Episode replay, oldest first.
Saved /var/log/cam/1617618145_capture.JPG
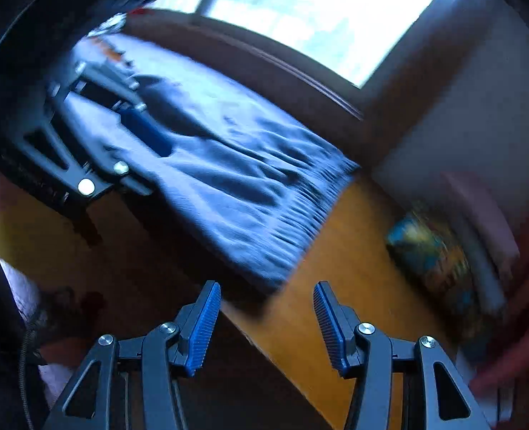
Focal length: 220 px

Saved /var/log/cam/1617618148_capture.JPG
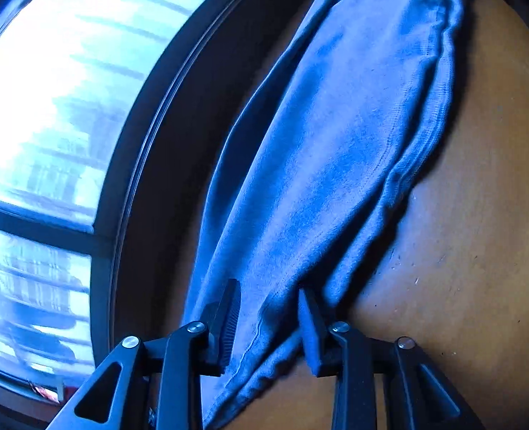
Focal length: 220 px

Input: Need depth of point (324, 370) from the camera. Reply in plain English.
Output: 2.4in.
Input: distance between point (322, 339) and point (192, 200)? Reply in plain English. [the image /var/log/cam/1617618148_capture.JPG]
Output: Close to 12.3in.
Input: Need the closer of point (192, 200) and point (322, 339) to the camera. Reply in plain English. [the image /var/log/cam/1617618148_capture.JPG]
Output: The nearer one is point (322, 339).
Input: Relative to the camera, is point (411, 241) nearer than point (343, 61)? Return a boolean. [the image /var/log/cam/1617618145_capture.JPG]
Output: True
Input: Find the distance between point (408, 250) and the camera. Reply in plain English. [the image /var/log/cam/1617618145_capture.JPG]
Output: 11.0in or so.
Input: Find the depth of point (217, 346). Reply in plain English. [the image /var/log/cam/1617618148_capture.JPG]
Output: 2.7in.
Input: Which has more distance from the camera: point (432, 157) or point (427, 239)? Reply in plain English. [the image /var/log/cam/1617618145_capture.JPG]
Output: Looks like point (432, 157).
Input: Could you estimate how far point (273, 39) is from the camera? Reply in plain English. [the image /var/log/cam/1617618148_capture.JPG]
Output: Close to 12.5in.
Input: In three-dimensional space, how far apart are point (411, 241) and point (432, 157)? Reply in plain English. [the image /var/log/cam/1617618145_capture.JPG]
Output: Around 9.2in.
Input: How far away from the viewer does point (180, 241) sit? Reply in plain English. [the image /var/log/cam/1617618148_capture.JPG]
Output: Looks like 13.5in.
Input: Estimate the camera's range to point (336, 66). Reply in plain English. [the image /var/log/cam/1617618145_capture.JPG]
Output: It's about 17.6in away.
